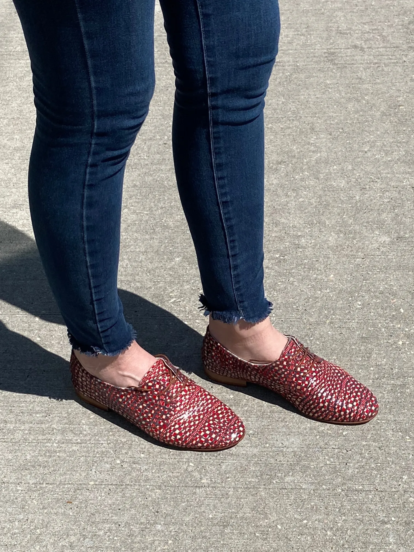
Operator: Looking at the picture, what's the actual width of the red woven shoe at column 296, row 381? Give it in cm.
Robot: 7.9cm
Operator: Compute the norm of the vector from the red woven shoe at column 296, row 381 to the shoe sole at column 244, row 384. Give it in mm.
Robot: 92mm
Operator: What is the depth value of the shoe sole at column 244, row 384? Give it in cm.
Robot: 141.0cm
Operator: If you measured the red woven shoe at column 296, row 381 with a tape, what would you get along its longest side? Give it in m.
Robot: 0.256m
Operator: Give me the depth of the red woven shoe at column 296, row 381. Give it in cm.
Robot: 135.0cm
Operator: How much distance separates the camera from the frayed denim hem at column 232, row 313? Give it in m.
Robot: 1.320m
